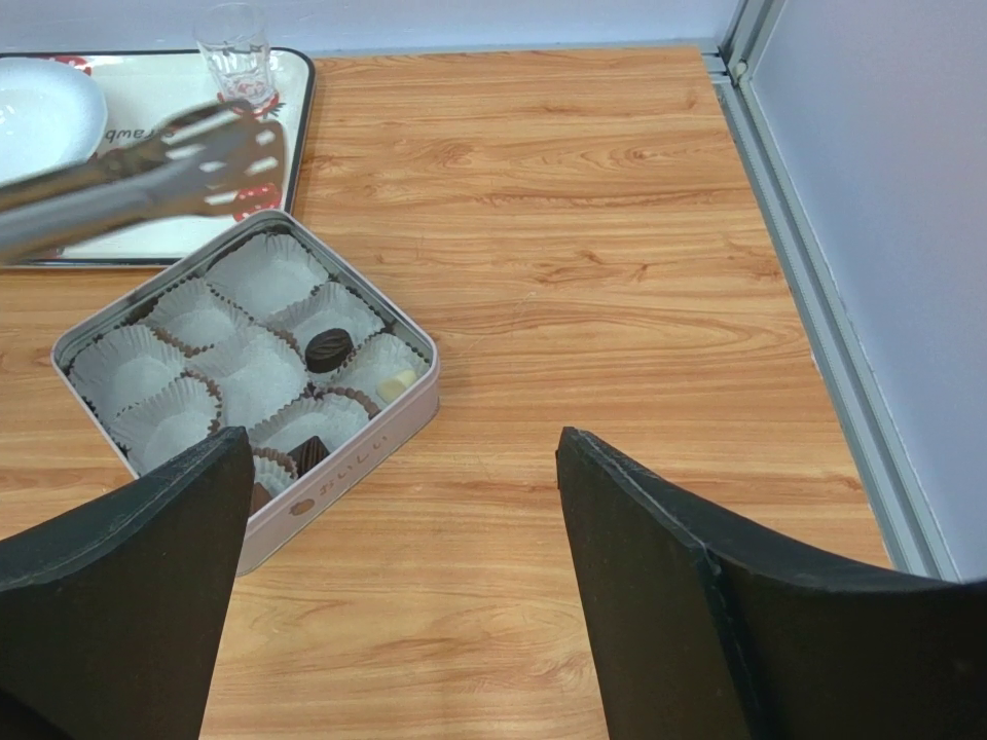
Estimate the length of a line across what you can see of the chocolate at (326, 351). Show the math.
Actual span ≈ 3.5 cm
Endpoints: (307, 363), (351, 337)
Apparent span = √((351 - 307)² + (363 - 337)²) = 51 px
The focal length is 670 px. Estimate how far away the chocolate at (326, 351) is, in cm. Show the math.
Distance = focal length · actual span / apparent span = 670 · 3.5 / 51 = 46.0 cm
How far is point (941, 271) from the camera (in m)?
0.43
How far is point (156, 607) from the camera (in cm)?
9.7
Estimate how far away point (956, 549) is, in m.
0.42
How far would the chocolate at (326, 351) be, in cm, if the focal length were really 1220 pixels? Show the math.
Distance = focal length · actual span / apparent span = 1220 · 3.5 / 51 = 83.7 cm
